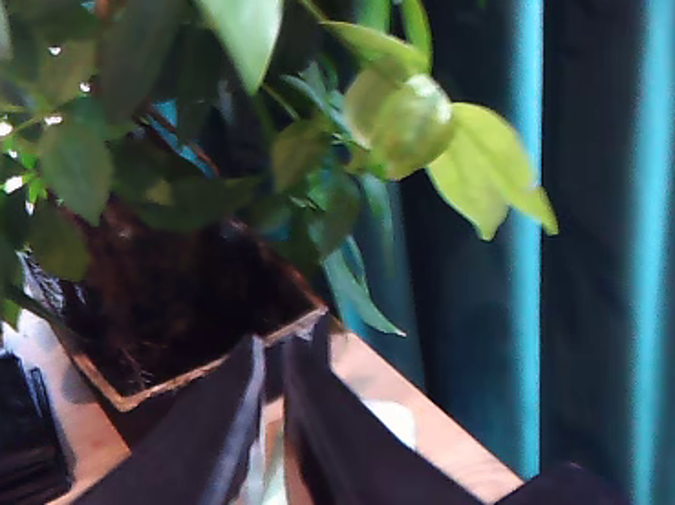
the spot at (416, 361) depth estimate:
28 inches
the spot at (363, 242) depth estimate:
24 inches
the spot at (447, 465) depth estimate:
15 inches
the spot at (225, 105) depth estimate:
15 inches
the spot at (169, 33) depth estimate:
13 inches
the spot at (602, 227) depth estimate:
29 inches
